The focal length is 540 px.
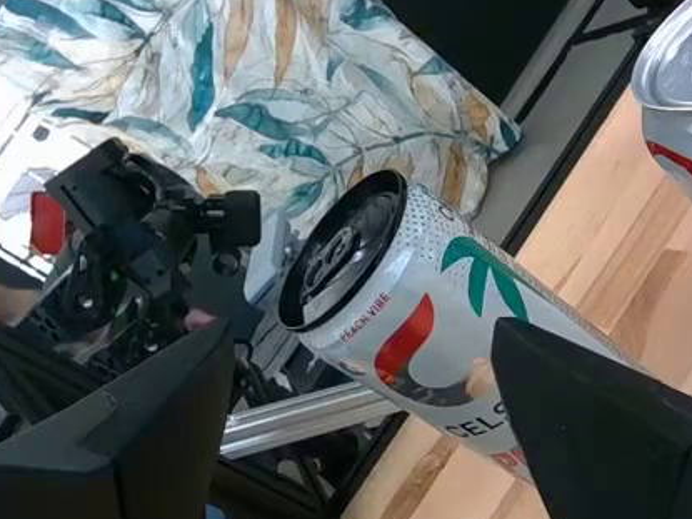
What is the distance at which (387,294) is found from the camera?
131 mm

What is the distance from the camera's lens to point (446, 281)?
13.7 centimetres

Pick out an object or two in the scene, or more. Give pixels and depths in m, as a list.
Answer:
- can [436,324]: 0.136 m

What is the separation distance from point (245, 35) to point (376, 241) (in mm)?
1036

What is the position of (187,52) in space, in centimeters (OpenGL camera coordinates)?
(-31.0, 40.3, -103.9)

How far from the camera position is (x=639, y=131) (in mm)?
321

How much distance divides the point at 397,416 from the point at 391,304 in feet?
0.750

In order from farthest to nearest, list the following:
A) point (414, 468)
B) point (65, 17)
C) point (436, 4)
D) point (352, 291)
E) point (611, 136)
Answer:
point (436, 4) > point (65, 17) > point (611, 136) > point (414, 468) > point (352, 291)

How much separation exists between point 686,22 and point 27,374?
0.282 metres

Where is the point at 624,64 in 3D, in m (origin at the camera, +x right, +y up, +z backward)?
(0.188, 0.132, -0.370)

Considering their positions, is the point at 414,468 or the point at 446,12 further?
the point at 446,12

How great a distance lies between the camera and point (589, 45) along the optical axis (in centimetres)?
213.8

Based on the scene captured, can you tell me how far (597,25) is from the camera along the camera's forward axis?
2.265m

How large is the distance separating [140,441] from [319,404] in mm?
277

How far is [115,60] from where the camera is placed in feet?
3.432

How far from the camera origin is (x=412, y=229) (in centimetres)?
13.7

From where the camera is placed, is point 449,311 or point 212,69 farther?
point 212,69

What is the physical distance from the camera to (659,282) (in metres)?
0.251
